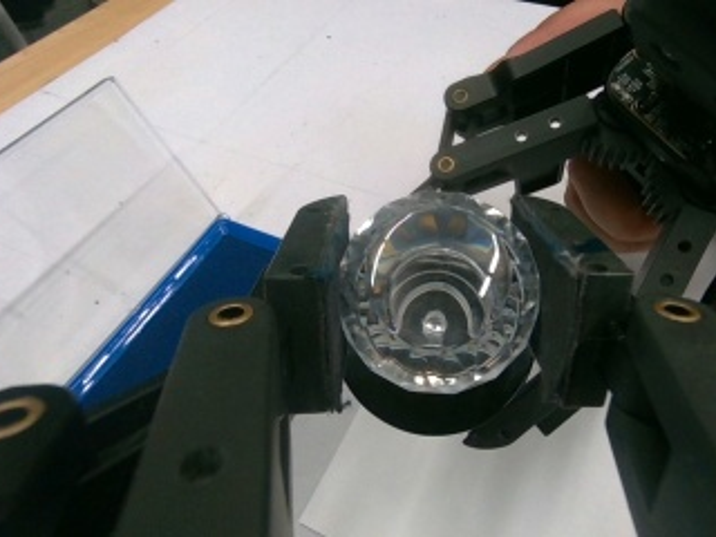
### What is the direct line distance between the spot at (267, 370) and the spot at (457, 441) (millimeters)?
162 millimeters

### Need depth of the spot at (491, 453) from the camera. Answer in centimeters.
20.2 centimeters

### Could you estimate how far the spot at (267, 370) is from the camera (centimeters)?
6.7 centimeters

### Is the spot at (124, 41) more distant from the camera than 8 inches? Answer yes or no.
yes

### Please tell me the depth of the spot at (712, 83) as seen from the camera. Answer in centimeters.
10.6 centimeters

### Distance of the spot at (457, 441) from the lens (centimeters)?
20.6 centimeters

